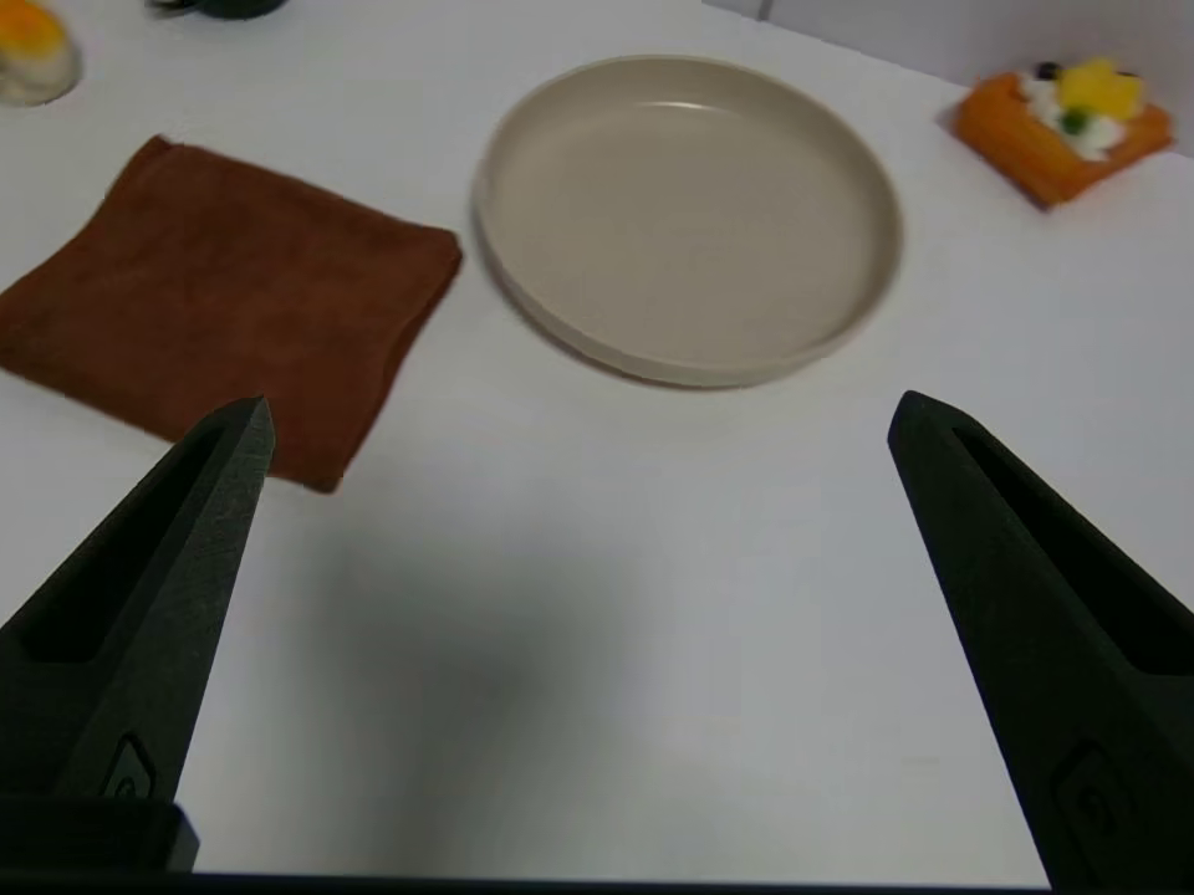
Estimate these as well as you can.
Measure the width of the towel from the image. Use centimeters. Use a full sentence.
The towel has a width of 18.0 centimeters.
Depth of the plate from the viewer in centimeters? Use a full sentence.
The distance between the camera and the plate comes out to 44.5 centimeters.
